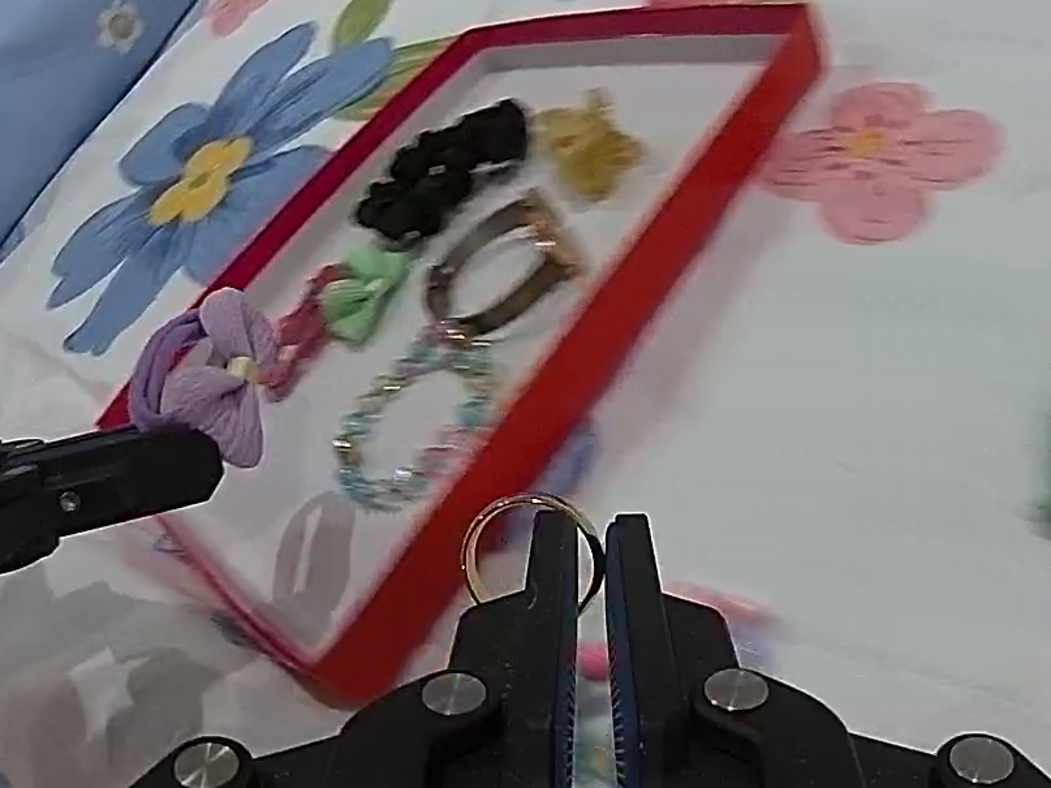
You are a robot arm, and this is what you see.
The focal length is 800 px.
Which side of the black scrunchie is the inner side, facing the purple hair clip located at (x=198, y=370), in the image, right or left?
left
If this shot were printed on clear film and looked at from the back, would the purple hair clip appear on the left or right of the black scrunchie?
right
If a grayscale depth render shows close things white and distant things black, which would be blacker, the black scrunchie or the purple hair clip?
the black scrunchie
With one ping from a sonar on the camera, would it pick up the echo off the black scrunchie after the one off the purple hair clip?
yes
